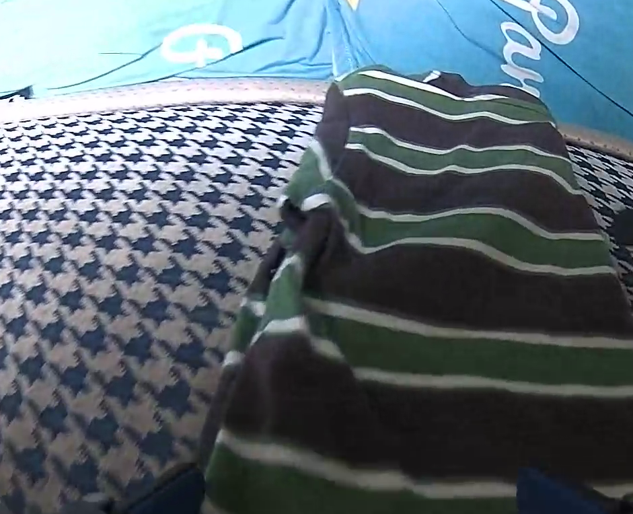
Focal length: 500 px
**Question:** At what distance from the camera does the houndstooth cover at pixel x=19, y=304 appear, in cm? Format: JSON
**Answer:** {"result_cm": 24.0}

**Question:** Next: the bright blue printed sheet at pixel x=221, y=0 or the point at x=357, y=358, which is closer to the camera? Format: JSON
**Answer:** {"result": "point at x=357, y=358"}

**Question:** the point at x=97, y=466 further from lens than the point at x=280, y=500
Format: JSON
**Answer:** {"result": true}

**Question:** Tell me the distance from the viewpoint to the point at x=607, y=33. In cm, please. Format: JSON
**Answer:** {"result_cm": 38.3}

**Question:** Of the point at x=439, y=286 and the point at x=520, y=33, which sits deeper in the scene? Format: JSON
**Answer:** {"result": "point at x=520, y=33"}

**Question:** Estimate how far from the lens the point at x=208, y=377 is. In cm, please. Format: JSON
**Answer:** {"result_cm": 20.6}

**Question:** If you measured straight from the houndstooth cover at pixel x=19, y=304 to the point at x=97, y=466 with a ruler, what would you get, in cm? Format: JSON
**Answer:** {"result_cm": 11.8}

